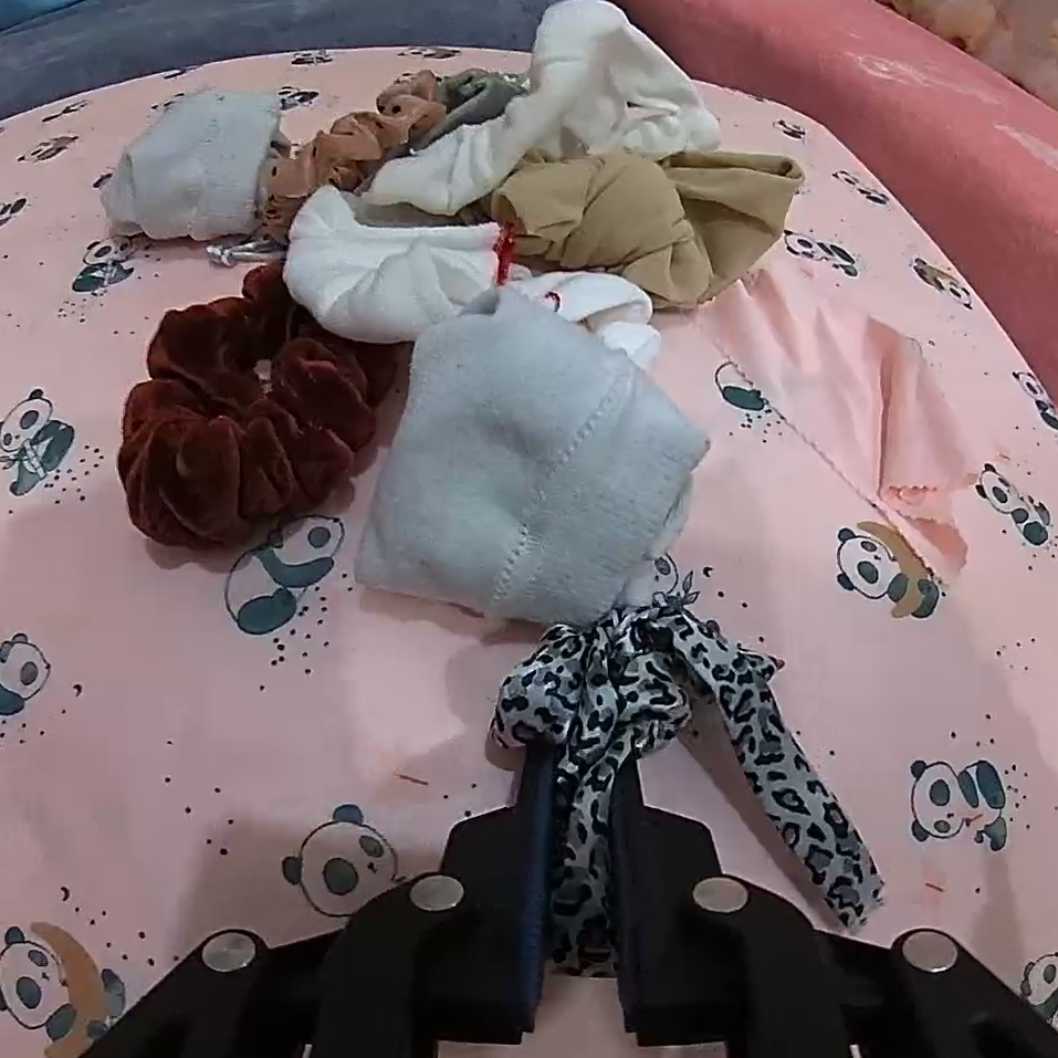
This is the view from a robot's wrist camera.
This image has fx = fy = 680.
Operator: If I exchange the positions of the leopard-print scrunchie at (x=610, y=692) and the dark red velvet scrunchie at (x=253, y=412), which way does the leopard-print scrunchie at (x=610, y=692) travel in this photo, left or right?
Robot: left
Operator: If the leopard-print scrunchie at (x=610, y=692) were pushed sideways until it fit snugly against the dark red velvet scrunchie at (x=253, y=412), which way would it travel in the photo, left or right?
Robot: left
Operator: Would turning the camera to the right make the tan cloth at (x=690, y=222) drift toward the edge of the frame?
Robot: no
